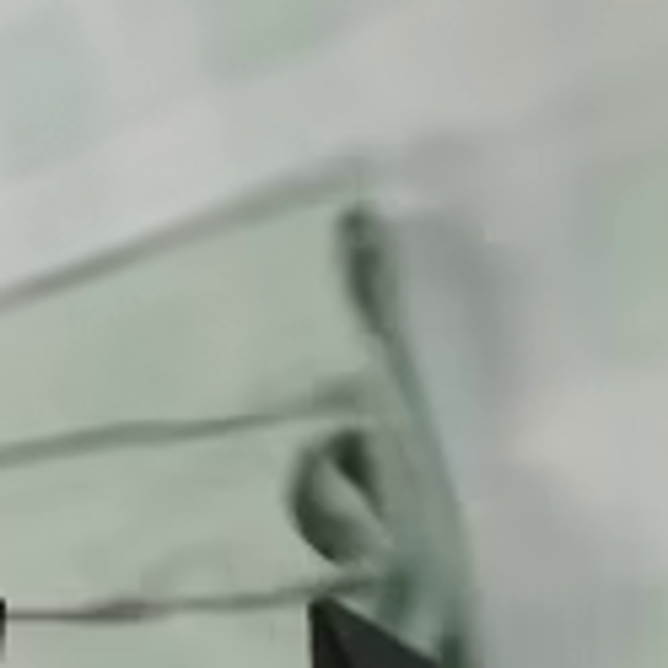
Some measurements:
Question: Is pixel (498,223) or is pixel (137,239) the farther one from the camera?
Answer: pixel (137,239)

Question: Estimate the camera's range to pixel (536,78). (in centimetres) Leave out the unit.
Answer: 23.4

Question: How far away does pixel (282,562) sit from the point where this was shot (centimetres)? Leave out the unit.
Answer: 29.2

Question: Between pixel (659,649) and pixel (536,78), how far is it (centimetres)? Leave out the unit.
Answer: 10.9

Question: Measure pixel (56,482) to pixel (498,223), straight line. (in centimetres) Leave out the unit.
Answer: 15.7

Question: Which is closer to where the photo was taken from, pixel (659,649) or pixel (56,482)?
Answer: pixel (659,649)

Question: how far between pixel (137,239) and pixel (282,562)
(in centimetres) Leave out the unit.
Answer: 8.6

